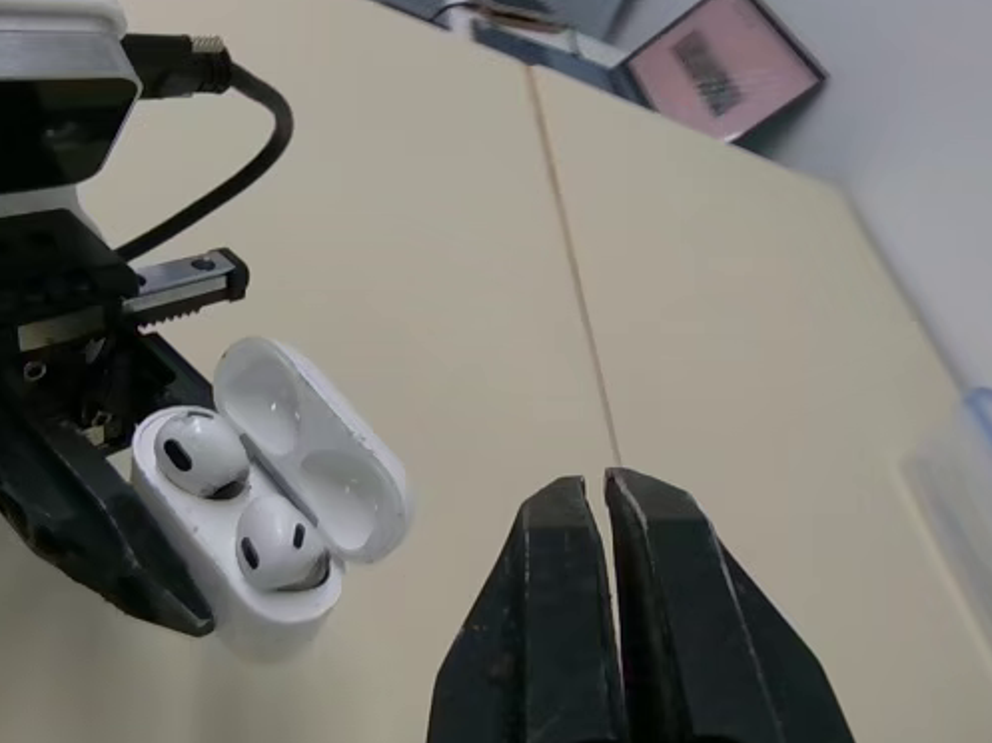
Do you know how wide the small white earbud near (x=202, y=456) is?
That'd be about 2 centimetres.
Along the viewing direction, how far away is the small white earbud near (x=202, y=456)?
The camera is 15 centimetres from the small white earbud near (x=202, y=456).
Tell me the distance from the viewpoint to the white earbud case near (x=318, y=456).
15 centimetres, roughly.
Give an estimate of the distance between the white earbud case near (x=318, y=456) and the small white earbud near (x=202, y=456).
Just about 2 centimetres.
